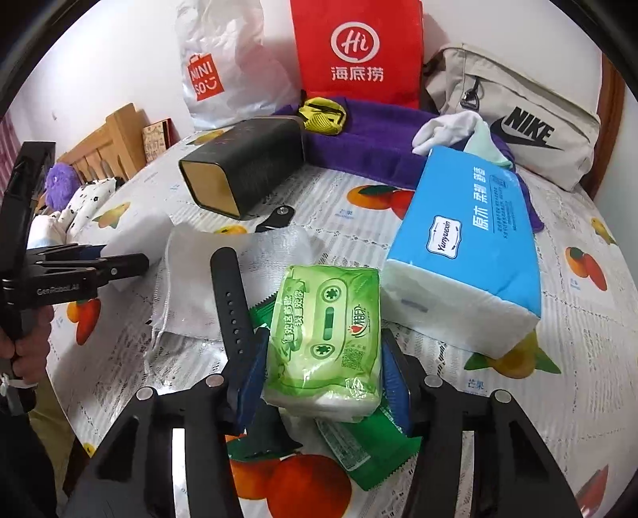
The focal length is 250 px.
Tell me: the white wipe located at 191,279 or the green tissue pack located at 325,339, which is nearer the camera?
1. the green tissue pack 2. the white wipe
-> 1
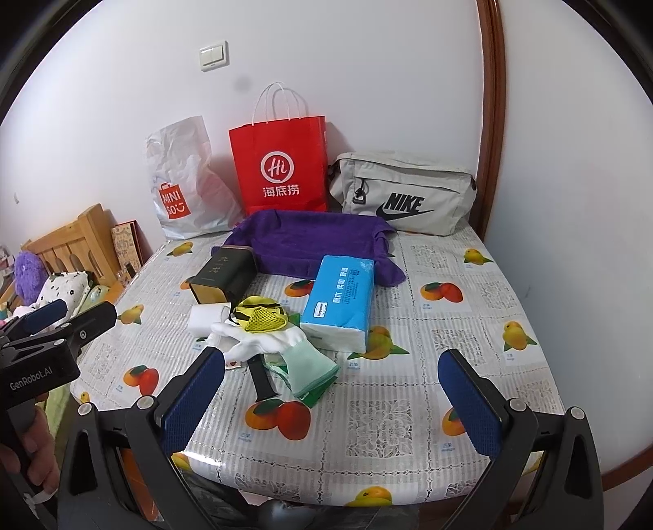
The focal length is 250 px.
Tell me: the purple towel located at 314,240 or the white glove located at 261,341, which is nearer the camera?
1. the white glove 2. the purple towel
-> 1
